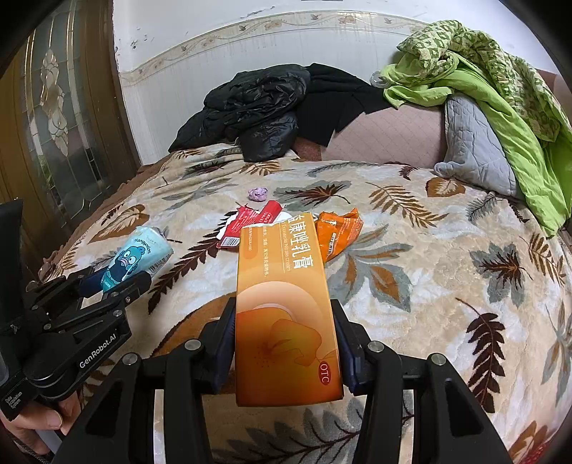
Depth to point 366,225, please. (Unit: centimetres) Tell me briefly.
Maybe 30.9 centimetres.
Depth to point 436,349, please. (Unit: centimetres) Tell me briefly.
Maybe 15.0 centimetres.
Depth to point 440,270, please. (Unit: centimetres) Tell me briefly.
Maybe 22.6 centimetres.
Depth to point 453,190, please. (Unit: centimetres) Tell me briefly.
Maybe 38.3 centimetres.
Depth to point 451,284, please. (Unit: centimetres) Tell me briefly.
Maybe 20.5 centimetres.
